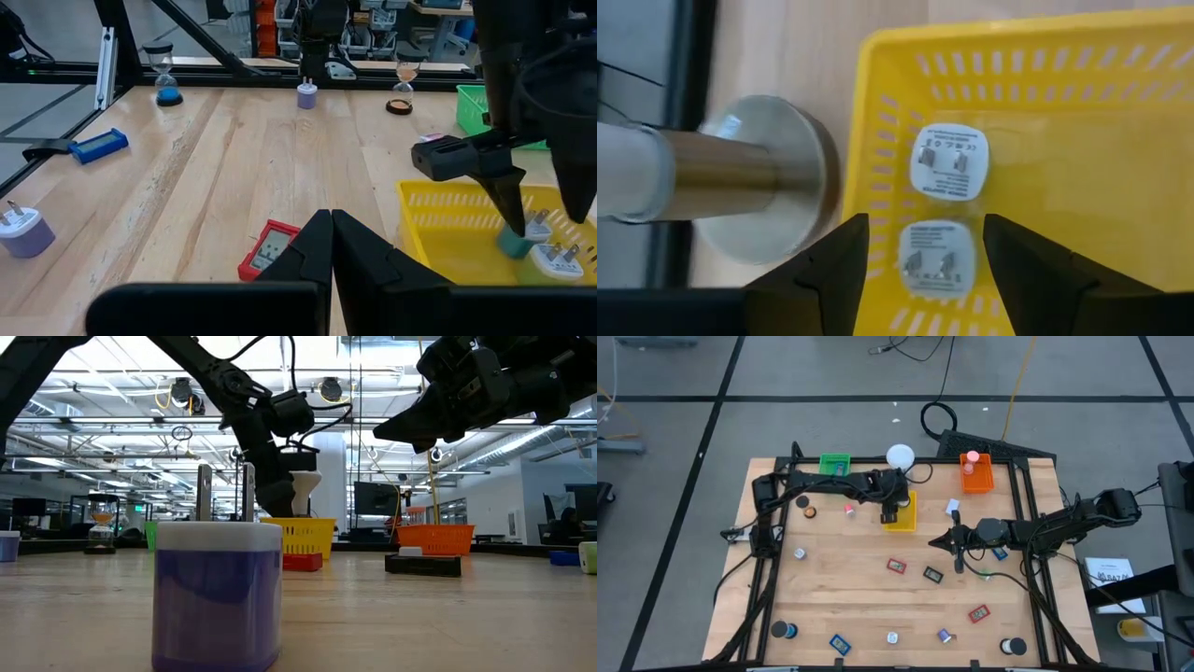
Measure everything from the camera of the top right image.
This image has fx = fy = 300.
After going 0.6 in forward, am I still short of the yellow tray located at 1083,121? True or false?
True
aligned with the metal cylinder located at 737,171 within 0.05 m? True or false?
False
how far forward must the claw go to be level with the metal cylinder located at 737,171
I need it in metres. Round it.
0.04 m in the pointing direction.
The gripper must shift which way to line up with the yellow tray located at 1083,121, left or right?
From what I can see, right.
